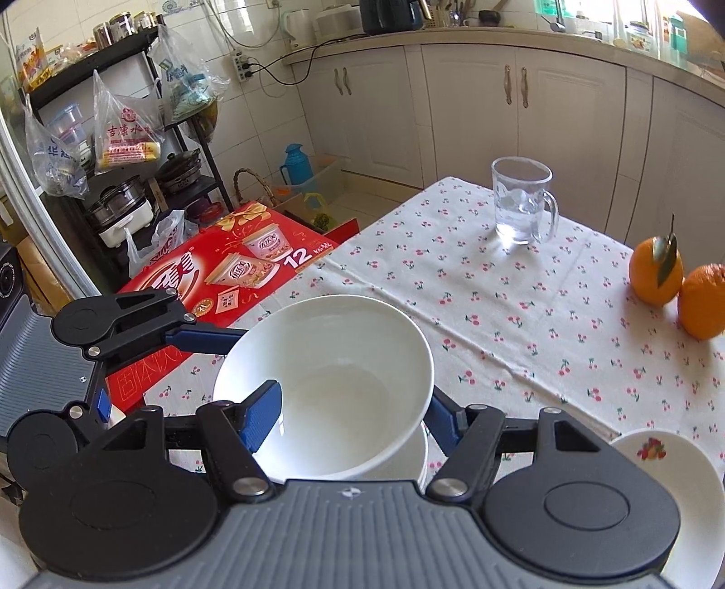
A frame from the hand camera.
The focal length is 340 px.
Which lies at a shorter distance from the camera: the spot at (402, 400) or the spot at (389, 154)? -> spot at (402, 400)
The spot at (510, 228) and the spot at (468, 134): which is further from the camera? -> spot at (468, 134)
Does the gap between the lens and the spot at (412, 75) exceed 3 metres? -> no
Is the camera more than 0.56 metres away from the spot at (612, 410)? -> no
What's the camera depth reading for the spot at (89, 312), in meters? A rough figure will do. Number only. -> 0.16
